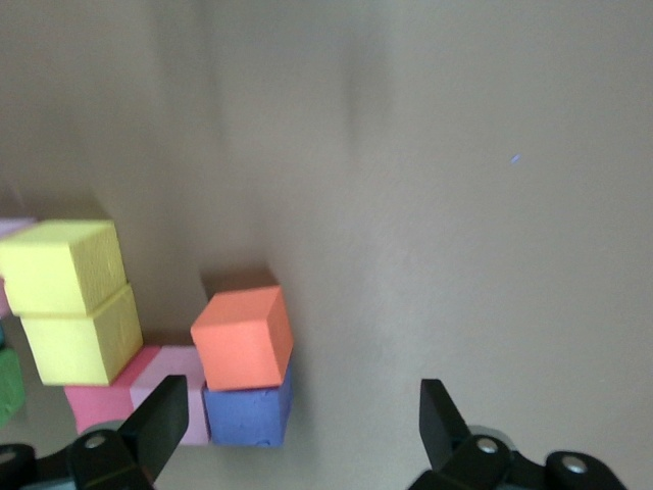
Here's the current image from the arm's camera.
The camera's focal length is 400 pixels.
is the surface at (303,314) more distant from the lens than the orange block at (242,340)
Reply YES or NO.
YES.
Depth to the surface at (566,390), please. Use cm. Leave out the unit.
37.3
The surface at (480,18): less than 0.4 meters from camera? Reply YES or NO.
YES.
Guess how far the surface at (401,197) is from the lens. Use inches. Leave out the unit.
12.5
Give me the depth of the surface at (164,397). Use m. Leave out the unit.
0.130
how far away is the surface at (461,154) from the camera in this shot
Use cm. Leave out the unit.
30.4
